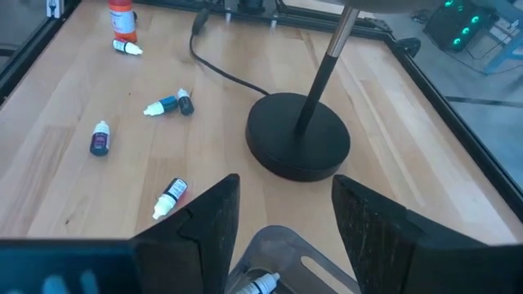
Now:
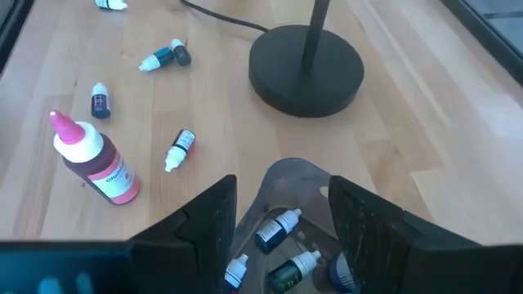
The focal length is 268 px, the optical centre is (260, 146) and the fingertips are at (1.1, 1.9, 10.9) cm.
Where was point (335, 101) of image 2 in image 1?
[322, 168]
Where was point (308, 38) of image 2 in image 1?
[305, 106]
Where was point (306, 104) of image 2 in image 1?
[296, 167]
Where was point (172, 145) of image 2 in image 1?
[163, 193]
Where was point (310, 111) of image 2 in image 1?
[299, 175]
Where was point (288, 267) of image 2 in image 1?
out of view
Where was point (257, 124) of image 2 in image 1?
[248, 182]
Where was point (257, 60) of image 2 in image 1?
[255, 120]
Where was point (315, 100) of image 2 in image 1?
[303, 164]
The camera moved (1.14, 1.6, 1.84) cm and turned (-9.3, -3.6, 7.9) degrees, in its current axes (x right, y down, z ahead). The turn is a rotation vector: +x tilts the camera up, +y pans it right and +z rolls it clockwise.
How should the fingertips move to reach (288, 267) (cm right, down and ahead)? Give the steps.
Match in image 1: out of view, so can't triangulate
Depth: about 21.5 cm
Right of the camera = (x - centre x) * depth / focal length = (288 - 260) * 21.5 / 268 = 2.2 cm
Down from the camera = (y - centre y) * depth / focal length = (267 - 146) * 21.5 / 268 = 9.7 cm
Offset = (right, down, depth) - fingertips = (2.2, 9.7, 21.5) - (1.1, 1.9, 10.9) = (1.1, 7.8, 10.6) cm
Would the fingertips close on that exact spot? no
